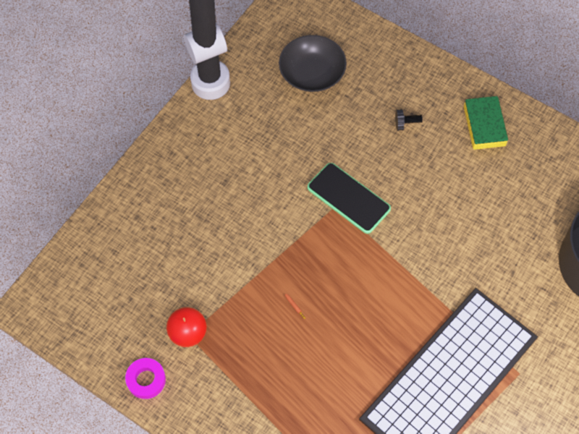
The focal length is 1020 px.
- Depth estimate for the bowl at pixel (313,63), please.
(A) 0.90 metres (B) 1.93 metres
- B
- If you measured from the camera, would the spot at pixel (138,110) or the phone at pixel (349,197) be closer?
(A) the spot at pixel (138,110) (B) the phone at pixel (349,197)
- B
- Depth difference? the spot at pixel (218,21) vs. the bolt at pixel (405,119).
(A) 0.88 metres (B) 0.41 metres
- A
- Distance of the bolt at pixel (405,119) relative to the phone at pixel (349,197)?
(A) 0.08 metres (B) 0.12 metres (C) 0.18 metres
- C
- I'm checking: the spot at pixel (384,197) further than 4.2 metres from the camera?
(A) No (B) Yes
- A
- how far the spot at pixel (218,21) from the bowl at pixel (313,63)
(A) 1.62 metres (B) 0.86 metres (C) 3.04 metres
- B
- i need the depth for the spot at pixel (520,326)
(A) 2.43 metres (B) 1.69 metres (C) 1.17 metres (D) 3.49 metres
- B
